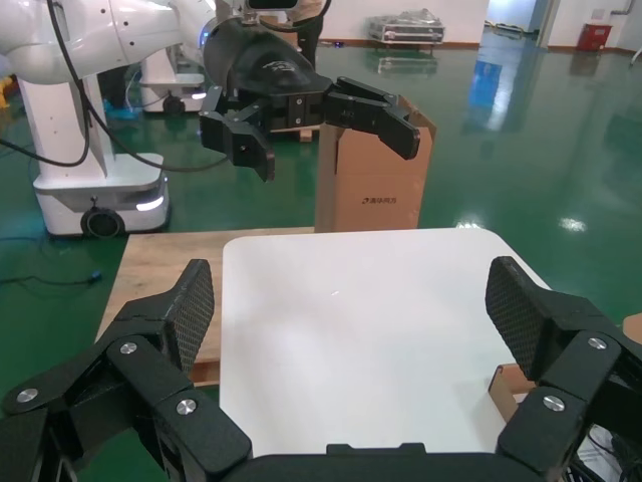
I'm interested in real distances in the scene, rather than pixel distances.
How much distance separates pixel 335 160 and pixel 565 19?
6489mm

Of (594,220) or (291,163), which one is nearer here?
(594,220)

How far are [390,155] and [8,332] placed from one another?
4.984 feet

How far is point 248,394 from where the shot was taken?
0.571 meters

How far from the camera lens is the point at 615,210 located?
2.486 meters

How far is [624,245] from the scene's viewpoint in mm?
2185

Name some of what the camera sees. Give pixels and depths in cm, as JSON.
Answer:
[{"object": "tall brown carton", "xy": [369, 182], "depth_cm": 129.9}]

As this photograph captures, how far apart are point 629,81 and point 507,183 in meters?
3.500

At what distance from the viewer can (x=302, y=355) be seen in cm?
63.0

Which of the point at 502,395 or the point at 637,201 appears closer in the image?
the point at 502,395

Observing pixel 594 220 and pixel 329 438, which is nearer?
pixel 329 438

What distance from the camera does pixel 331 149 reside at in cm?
132.6

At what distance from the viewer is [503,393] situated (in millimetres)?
545

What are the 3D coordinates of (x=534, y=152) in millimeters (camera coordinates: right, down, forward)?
(1576, -656, 3210)

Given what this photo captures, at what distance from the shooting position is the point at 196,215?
2.463m

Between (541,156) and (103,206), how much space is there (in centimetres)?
286.6

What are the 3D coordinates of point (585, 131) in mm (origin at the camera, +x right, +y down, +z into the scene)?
(2194, -912, 3591)

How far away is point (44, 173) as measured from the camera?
2.041 meters
